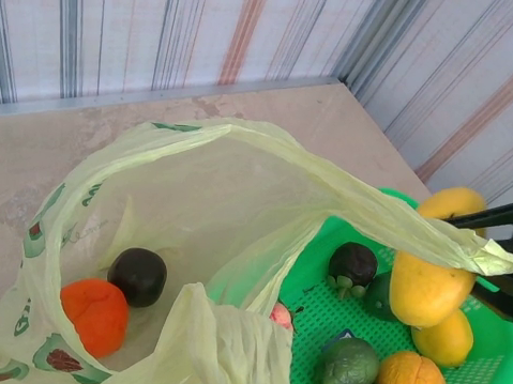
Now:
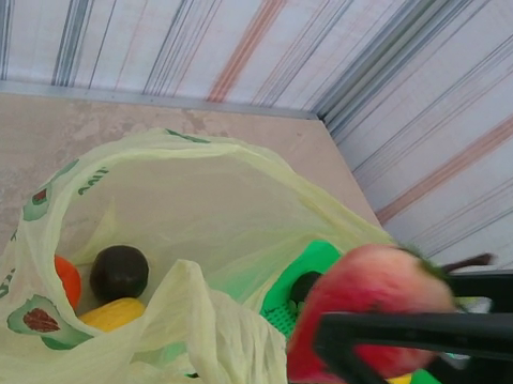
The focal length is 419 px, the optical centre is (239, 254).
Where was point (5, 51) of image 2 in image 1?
[11, 74]
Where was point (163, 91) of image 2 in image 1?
[171, 83]
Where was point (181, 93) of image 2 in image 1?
[190, 82]
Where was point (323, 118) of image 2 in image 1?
[345, 79]
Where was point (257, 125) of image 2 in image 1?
[274, 100]
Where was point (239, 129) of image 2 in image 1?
[255, 108]
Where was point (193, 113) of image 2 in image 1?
[204, 100]
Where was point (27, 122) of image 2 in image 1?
[40, 139]
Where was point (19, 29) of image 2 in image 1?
[18, 49]
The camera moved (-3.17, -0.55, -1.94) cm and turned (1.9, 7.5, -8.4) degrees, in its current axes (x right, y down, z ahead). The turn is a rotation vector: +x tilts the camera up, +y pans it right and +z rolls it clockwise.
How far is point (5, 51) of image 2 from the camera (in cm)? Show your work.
Match in image 1: (11, 74)
Lens distortion: small
Without the rotation = (11, 74) rotated by (-1.9, -7.5, 8.4) degrees = (-31, 39)
Parallax in x = -31 - 5 = -36 px
Pixels from centre = -31 - 239 = -270 px
Depth = (focal length · move right - pixels from centre · move ahead) / parallax = (419 · (-3.17) - (-270) · (-1.94)) / (-36) = (-1328.23 - 523.8) / (-36) = -1852.03 / (-36) = 51.4 cm
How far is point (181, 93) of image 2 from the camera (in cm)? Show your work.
Match in image 1: (190, 82)
Lens distortion: small
Without the rotation = (190, 82) rotated by (-1.9, -7.5, 8.4) degrees = (160, 85)
Parallax in x = 160 - 181 = -21 px
Pixels from centre = 160 - 239 = -79 px
Depth = (focal length · move right - pixels from centre · move ahead) / parallax = (419 · (-3.17) - (-79) · (-1.94)) / (-21) = (-1328.23 - 153.26) / (-21) = -1481.49 / (-21) = 70.5 cm
